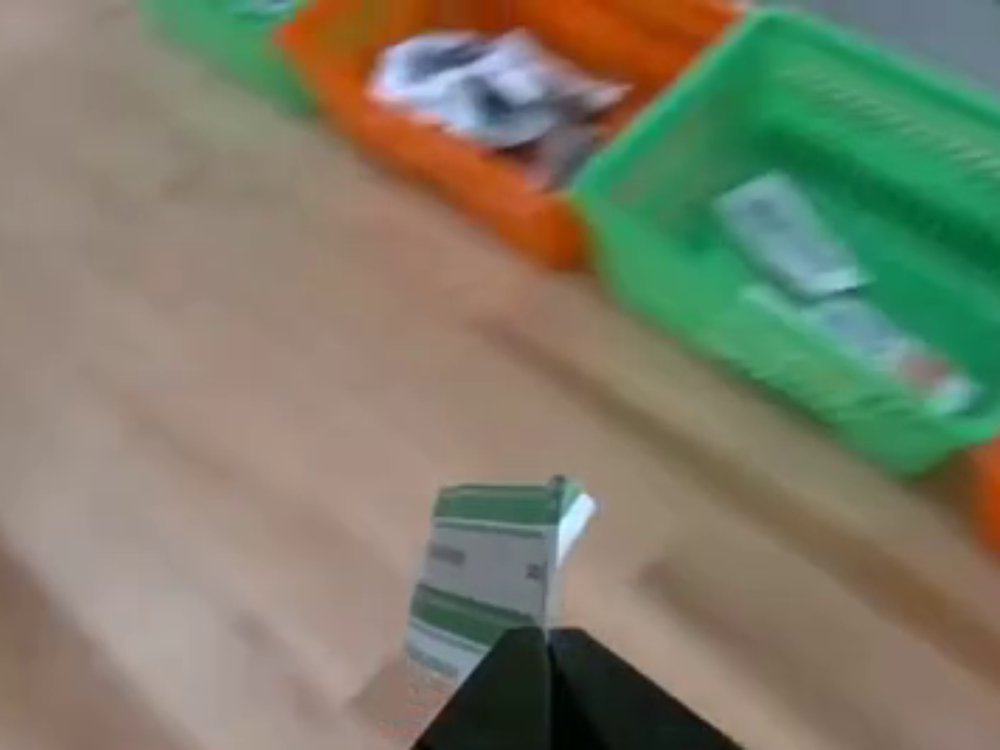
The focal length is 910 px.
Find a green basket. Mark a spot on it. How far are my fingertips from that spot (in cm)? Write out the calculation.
Where the fingertips would meet: at (557, 660), depth ≈ 10.9 cm
Green basket: at (998, 223), depth ≈ 30.9 cm
Ahead = object depth - fingertip depth = 30.9 - 10.9 = 20.0 cm
Right of the fingertips ≈ 17.0 cm
Down from the fingertips ≈ -11.5 cm
Distance = √(ahead² + right² + down²) = √(20.0² + 17.0² + (-11.5)²) = 28.7 cm
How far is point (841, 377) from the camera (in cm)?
26.8
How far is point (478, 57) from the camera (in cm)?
38.1
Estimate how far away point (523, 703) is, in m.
0.083
